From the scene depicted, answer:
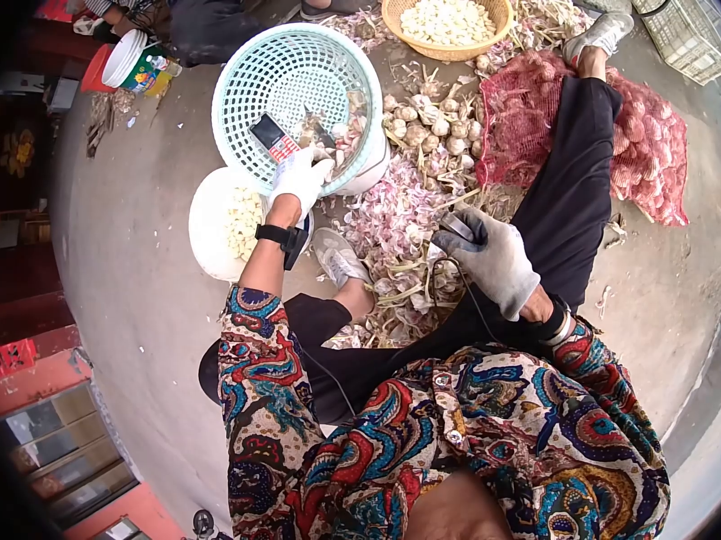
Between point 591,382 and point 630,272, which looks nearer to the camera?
point 591,382

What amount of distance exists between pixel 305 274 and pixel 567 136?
0.773 m

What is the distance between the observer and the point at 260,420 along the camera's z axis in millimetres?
244

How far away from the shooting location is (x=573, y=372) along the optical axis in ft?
0.870

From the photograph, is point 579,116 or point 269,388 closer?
point 269,388

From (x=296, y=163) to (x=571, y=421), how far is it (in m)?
0.478

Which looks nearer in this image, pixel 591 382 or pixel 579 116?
pixel 591 382

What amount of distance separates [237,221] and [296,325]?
348mm

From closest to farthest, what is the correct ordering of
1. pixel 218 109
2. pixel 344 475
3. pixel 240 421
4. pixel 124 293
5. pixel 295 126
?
pixel 344 475 < pixel 240 421 < pixel 218 109 < pixel 295 126 < pixel 124 293

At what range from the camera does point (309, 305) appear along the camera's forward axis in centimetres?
63.8

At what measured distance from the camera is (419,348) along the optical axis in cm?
45.2

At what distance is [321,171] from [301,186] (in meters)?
0.053

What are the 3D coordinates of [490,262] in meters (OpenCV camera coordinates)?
(0.144, -0.007, 0.283)

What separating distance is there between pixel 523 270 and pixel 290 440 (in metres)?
0.319

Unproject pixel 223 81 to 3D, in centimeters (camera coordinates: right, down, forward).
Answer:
(-26.2, -34.0, 37.5)

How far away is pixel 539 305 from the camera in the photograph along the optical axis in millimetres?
272

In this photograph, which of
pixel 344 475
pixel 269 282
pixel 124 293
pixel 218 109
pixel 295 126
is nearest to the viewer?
pixel 344 475

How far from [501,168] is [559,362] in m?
0.507

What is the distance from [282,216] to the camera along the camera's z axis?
1.218 feet

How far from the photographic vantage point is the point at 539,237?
0.390 meters

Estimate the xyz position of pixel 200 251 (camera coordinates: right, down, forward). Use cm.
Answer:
(-41.9, -4.4, 63.4)

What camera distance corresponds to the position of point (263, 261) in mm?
356

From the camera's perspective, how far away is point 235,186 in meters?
0.688
